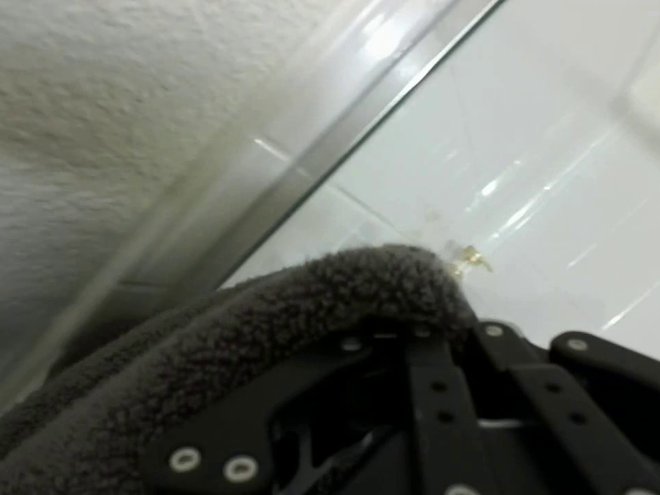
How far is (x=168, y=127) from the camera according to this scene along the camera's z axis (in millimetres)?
212

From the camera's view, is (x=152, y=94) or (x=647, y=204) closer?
(x=152, y=94)

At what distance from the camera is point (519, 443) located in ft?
0.295

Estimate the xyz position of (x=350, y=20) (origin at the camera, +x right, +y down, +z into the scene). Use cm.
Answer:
(0.9, -10.4, 23.2)

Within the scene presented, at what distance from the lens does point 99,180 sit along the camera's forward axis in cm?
20.9

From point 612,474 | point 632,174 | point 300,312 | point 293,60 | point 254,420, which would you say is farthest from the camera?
point 632,174

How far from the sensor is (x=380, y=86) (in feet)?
0.933

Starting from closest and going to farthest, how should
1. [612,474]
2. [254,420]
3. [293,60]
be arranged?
[612,474]
[254,420]
[293,60]

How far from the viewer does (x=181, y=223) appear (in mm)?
264

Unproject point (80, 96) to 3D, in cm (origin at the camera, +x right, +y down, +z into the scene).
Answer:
(-8.6, -5.2, 17.7)

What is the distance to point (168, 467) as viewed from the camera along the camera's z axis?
0.082 m

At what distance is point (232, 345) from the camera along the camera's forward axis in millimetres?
118

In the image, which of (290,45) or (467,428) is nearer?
(467,428)

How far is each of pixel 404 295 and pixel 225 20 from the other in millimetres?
131

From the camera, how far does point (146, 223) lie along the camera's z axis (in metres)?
0.247

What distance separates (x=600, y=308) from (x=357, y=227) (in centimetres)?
57.0

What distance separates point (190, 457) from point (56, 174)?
150 millimetres

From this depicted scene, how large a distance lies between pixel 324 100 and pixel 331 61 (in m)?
0.023

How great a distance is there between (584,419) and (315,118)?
0.214 m

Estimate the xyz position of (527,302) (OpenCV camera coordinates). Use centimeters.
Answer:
(32.2, 9.0, 81.3)

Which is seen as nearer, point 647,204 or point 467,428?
point 467,428

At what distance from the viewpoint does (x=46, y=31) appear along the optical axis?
15.5 centimetres

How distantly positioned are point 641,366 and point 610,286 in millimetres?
783
